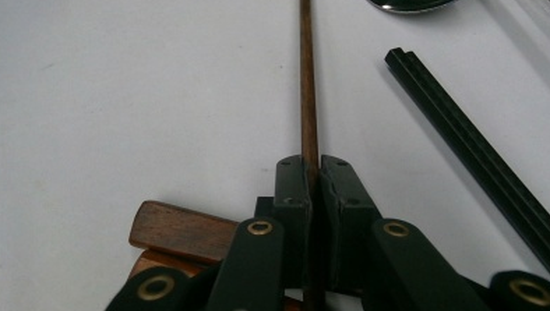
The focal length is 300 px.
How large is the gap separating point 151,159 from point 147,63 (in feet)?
0.159

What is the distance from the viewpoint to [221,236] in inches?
3.86

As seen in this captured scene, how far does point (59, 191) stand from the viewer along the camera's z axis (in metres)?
0.118

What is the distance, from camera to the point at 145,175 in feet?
0.391

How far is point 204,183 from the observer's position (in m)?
0.116

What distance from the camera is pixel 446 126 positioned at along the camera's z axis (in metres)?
0.114

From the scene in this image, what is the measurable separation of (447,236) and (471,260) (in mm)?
10

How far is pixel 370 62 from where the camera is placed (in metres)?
0.133

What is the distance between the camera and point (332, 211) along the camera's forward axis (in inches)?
2.90

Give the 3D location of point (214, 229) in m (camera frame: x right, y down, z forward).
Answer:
(-0.020, 0.024, 0.099)

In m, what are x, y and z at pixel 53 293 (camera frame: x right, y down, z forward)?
(-0.076, 0.047, 0.104)

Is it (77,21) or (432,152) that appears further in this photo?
(77,21)

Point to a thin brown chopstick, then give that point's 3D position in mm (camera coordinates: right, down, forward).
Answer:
(306,80), at (13, -32, 128)

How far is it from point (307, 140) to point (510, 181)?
72 mm

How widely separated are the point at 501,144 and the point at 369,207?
83 millimetres

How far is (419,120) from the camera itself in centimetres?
12.1

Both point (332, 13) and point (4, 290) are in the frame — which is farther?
point (332, 13)

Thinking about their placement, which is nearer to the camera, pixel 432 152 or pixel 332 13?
pixel 432 152
